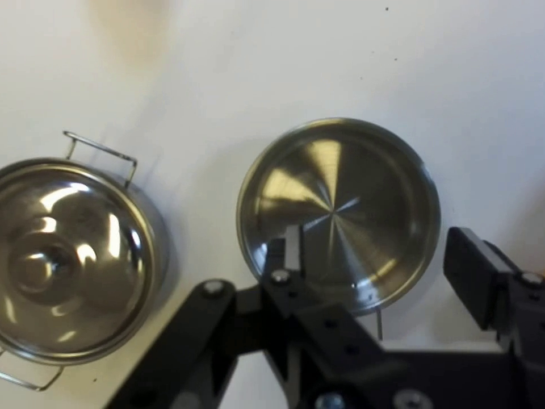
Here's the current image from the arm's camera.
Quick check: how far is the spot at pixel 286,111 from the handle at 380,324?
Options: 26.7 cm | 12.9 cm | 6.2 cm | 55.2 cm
12.9 cm
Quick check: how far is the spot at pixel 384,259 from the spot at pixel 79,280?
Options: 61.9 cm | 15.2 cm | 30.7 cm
15.2 cm
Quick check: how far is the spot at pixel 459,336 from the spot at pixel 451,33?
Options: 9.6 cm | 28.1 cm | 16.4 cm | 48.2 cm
16.4 cm
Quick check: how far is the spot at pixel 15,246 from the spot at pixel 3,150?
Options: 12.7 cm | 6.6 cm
6.6 cm
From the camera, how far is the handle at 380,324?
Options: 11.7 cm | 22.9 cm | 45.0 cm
22.9 cm
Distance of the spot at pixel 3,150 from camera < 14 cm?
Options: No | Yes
No
